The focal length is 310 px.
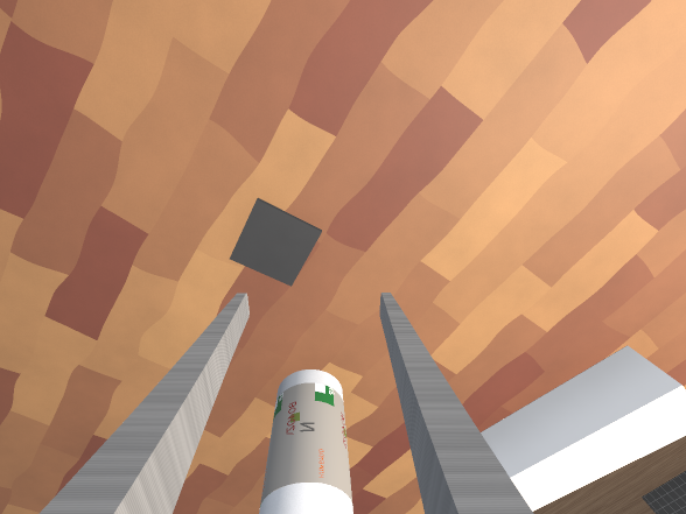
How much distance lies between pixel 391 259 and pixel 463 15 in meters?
0.154

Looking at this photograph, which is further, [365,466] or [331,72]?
[365,466]

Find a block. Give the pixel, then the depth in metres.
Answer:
(592, 427), 0.263 metres

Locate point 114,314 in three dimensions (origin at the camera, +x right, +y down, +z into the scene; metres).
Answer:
(-0.178, 0.044, 0.234)

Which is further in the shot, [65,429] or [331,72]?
[65,429]

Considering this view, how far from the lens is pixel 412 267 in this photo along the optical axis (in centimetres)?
23.6

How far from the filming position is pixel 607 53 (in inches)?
7.29

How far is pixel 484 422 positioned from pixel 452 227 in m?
0.217

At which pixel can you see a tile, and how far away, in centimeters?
(274,243), 21.4 centimeters

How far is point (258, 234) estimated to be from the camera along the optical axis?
8.30 inches

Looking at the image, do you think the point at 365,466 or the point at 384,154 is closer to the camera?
the point at 384,154

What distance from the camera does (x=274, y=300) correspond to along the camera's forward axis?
239mm

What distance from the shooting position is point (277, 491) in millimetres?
187

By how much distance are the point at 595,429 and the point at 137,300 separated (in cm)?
38.2

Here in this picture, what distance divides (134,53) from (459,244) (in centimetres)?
23.9

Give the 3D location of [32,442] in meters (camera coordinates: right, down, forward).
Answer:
(-0.293, 0.174, 0.283)

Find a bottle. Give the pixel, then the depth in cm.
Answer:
(307,458), 20.0 cm

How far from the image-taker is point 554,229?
9.10 inches

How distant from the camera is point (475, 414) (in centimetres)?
30.9

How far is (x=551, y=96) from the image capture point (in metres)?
0.193
